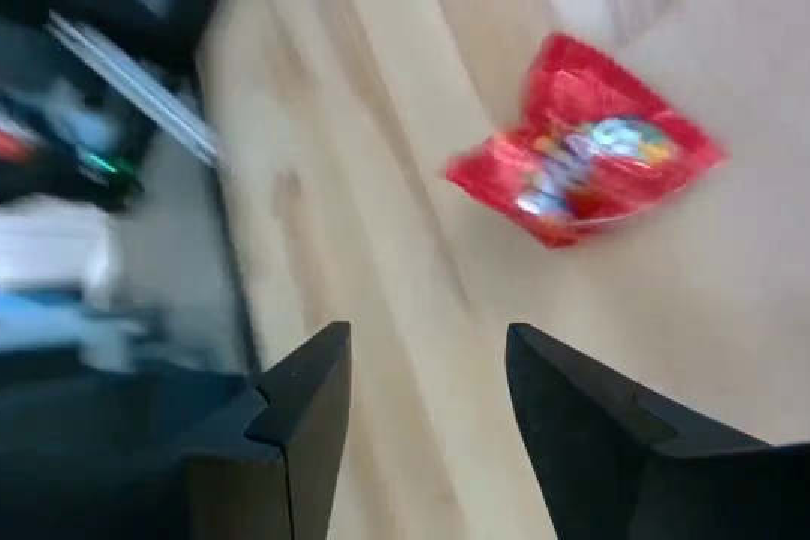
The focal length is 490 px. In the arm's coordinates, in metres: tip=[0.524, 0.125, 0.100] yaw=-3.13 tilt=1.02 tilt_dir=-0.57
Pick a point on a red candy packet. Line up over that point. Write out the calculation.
Red candy packet: at (602, 152)
Going straight down, the gripper lands at: (639, 343)
Error right in the picture ≈ 0.000 m
Error up in the picture ≈ 0.062 m
Picture right, in the arm's axes = (cos(yaw), sin(yaw)) = (cos(-3.13), sin(-3.13)) = (-1.000, -0.012)
Picture up, in the arm's axes = (-sin(yaw), cos(yaw)) = (0.012, -1.000)
Move = error right × picture right + error up × picture up = 0.000 × (-1.000, -0.012) + 0.062 × (0.012, -1.000) = (0.001, -0.062) m
Goal = tip + move = (0.524, 0.125) + (0.001, -0.062) = (0.525, 0.063) m
Length of the move = √(0.001² + (-0.062)²) = 0.062 m
Lined up to begin with (within 0.02 m)? 0.062 ≥ 0.02, so no
